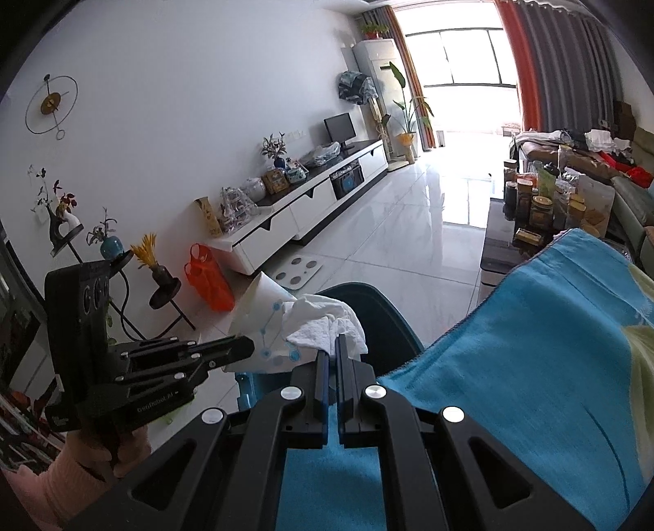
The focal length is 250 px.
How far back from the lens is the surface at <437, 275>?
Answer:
121.1 centimeters.
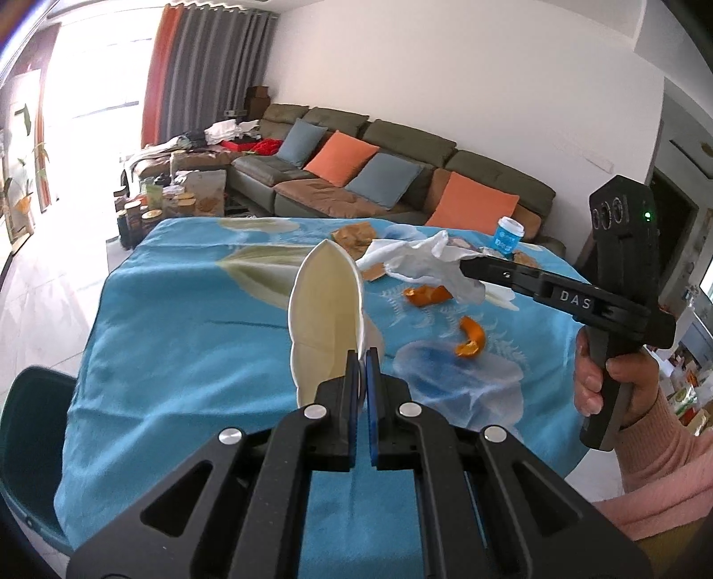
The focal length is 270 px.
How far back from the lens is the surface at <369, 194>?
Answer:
158.5 centimeters.
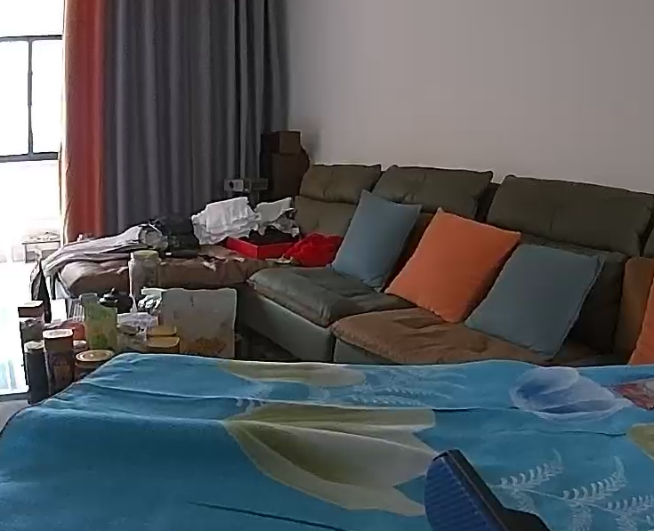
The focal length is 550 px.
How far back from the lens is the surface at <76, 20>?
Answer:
309.3 centimeters.
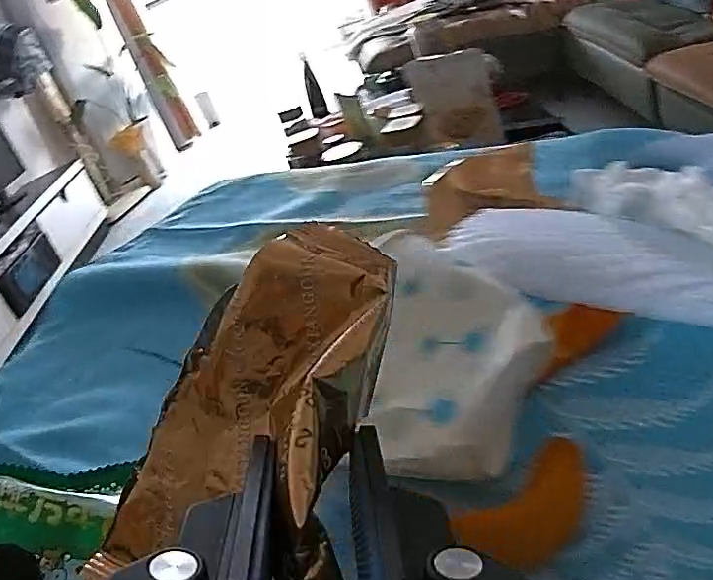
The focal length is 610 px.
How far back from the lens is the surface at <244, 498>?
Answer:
9.5 centimeters.
